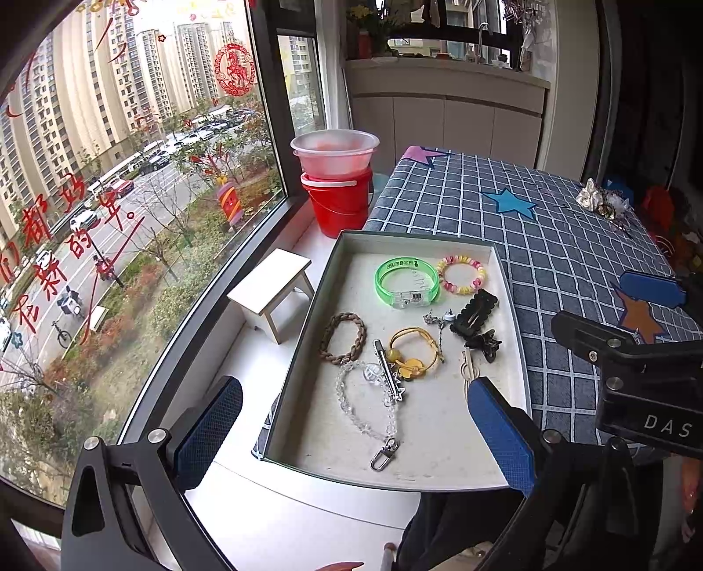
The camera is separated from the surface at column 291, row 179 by 1.255 m.
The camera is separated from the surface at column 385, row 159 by 1.512 m.
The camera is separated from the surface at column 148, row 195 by 0.573 m.
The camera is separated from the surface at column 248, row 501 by 0.591 m.
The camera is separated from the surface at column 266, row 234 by 1.099 m.
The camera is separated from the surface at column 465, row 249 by 0.333 m.
